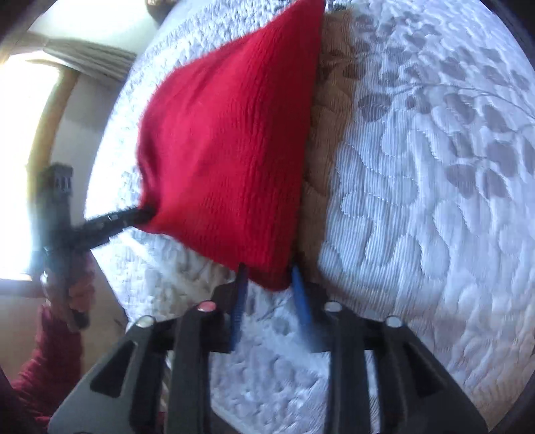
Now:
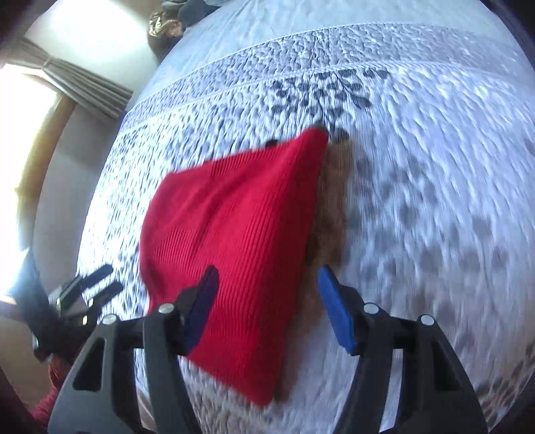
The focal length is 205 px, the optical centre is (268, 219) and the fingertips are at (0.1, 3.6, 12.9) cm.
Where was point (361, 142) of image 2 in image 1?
[358, 8]
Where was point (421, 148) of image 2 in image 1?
[413, 8]
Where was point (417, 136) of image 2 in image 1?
[409, 3]
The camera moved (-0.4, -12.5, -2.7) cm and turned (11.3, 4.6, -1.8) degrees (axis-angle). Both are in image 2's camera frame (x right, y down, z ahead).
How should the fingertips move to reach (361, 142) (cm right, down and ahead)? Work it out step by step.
In image 1: (358, 8)
Lens distortion: too large to triangulate
Depth ≈ 19.3 cm
Right of the camera ≈ 10.0 cm
Down from the camera ≈ -8.3 cm
Offset = (right, down, depth) - fingertips = (10.0, -8.3, 19.3) - (0.1, 3.6, 12.9) = (9.9, -11.9, 6.4) cm
Would the fingertips close on that exact spot? no
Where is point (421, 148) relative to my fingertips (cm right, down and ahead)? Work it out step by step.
In image 1: (413, 8)
Lens distortion: too large to triangulate
Depth ≈ 15.7 cm
Right of the camera ≈ 15.7 cm
Down from the camera ≈ -7.3 cm
Offset = (right, down, depth) - fingertips = (15.7, -7.3, 15.7) - (0.1, 3.6, 12.9) = (15.6, -10.9, 2.8) cm
Would the fingertips close on that exact spot? no
